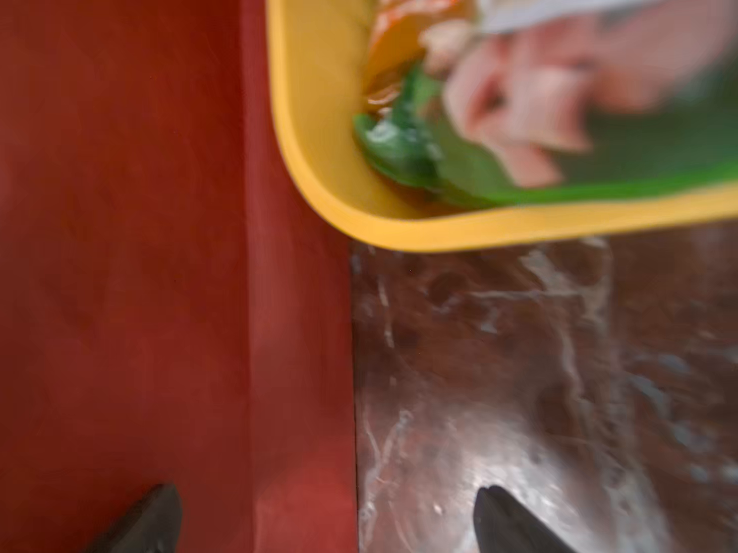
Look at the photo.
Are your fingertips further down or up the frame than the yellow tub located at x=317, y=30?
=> The fingertips are further down in the frame.
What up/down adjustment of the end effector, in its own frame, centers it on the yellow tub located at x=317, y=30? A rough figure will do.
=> It's 11 cm up.
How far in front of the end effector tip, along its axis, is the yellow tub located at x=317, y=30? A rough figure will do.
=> About 7 cm, forward only.
